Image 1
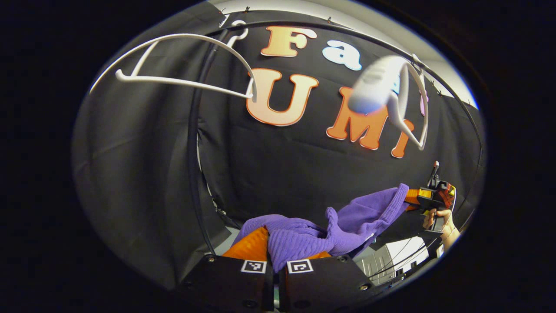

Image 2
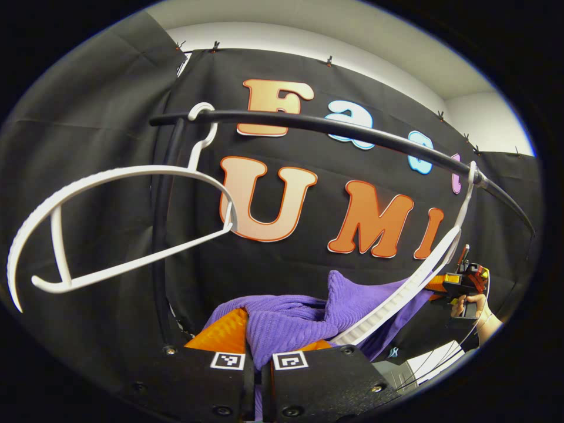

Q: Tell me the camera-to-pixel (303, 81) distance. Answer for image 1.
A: around 53.2 cm
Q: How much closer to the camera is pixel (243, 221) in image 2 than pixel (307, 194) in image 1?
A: 13.0 cm
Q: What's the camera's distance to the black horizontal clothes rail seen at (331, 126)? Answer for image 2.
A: around 15.4 cm
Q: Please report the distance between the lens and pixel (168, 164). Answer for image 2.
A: around 16.9 cm
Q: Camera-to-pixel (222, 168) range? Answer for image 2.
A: around 59.0 cm
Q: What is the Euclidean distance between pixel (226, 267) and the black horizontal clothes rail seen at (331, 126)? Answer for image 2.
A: around 62.5 cm
